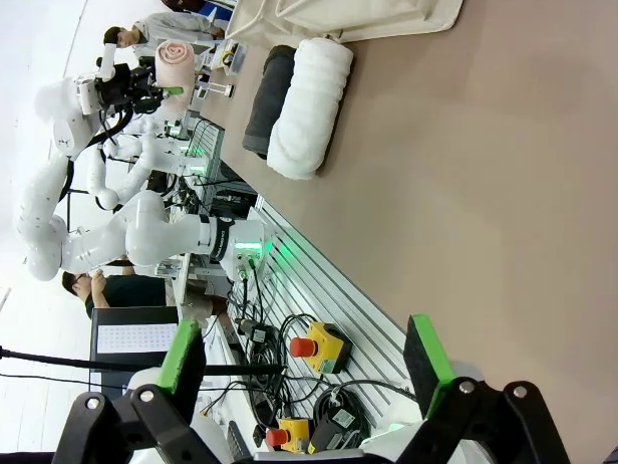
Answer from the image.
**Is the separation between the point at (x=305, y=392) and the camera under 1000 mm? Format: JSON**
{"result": true}

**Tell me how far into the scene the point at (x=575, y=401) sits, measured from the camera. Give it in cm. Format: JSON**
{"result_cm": 19}

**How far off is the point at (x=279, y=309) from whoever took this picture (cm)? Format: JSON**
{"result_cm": 94}

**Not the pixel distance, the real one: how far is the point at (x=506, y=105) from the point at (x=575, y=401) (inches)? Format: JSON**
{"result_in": 10}

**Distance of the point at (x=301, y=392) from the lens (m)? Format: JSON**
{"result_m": 0.79}

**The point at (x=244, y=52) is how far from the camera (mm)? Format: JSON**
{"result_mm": 1803}

